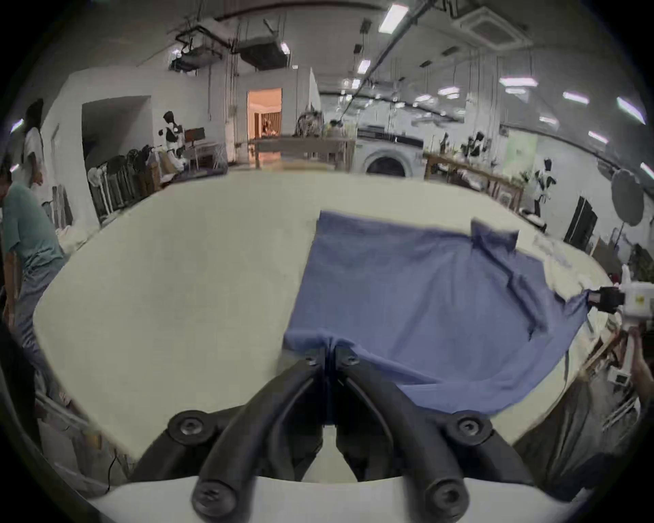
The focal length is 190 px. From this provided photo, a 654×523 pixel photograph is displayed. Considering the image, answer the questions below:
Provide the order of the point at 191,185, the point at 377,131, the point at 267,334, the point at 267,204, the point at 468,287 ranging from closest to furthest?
the point at 267,334 < the point at 468,287 < the point at 267,204 < the point at 191,185 < the point at 377,131

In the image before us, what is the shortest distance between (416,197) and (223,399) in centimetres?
85.3

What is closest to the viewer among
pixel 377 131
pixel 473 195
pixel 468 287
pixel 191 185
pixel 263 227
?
pixel 468 287

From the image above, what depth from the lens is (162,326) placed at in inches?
7.96

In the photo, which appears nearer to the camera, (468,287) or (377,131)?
(468,287)

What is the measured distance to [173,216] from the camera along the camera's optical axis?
0.47m

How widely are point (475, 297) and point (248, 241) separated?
1.489 feet

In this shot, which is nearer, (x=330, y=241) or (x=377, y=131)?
(x=330, y=241)

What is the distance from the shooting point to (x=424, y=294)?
0.29 m

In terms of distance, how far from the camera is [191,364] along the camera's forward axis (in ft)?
0.57

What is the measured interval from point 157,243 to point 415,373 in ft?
1.83

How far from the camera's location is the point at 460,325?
238 millimetres

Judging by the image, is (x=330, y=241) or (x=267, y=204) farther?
(x=267, y=204)

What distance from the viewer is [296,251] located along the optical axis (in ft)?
1.19

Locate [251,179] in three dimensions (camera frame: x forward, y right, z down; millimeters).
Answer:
(817, -358, -390)

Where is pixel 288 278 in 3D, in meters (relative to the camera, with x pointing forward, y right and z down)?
(0.303, -0.061, 0.026)

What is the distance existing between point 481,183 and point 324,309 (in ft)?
16.78

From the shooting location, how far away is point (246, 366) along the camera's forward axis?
0.19 m

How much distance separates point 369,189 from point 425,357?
708mm

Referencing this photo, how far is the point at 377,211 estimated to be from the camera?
21.66 inches

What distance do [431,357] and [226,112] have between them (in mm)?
6714

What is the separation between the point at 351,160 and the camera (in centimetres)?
142.7

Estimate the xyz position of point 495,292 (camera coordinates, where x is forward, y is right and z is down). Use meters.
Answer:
(0.286, 0.332, 0.061)
